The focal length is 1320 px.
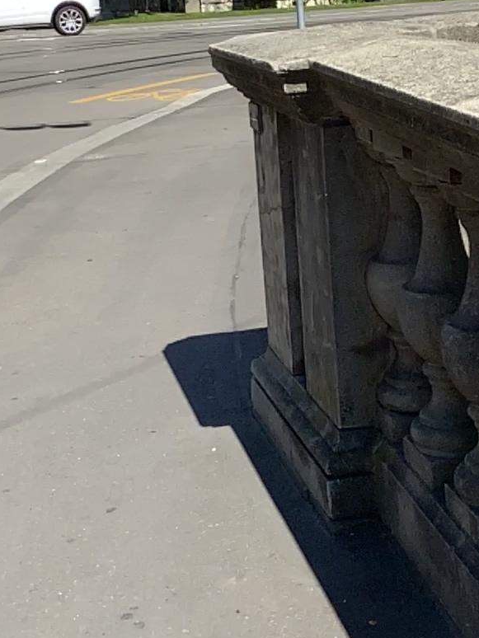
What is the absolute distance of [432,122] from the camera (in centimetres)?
216

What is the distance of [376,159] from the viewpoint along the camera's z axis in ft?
8.30

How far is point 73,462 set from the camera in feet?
11.5

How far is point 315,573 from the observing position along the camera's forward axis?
2835mm

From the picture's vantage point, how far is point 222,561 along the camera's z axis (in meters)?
2.93

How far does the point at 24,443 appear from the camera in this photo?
12.0 ft

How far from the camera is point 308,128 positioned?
9.42 feet

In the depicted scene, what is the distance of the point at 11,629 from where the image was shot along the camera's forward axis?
271 cm

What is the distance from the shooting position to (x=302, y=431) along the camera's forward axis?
3200mm
